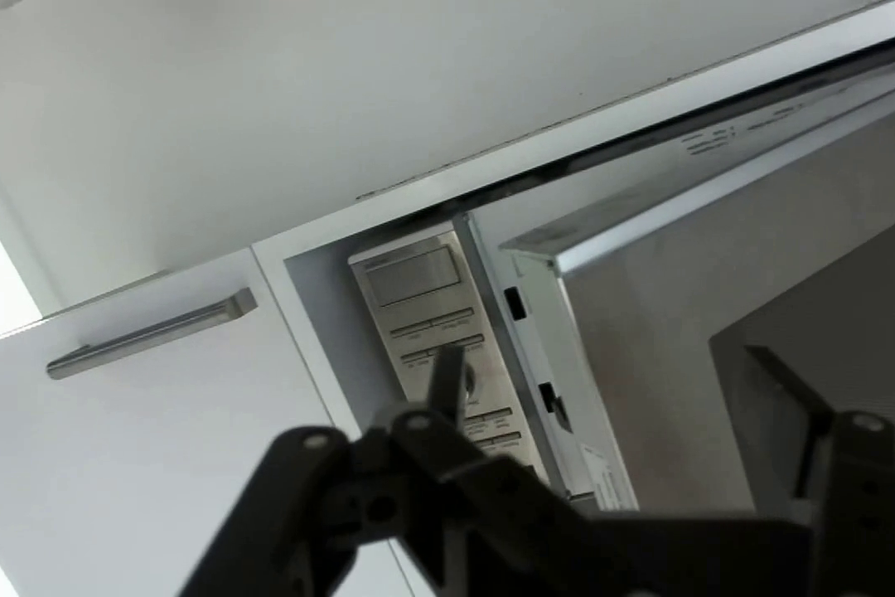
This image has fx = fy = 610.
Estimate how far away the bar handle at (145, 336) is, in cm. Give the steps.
True size ≈ 17.4 cm
Endpoints: (46, 372), (254, 298)
Size in the image = √((254 - 46)² + (372 - 298)²) = 221 px
Depth = focal length × true size / size in the image = 610 × 17.4 / 221 = 48.0 cm
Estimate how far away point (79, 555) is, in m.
0.585
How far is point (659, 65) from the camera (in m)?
0.695
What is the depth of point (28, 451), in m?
0.552
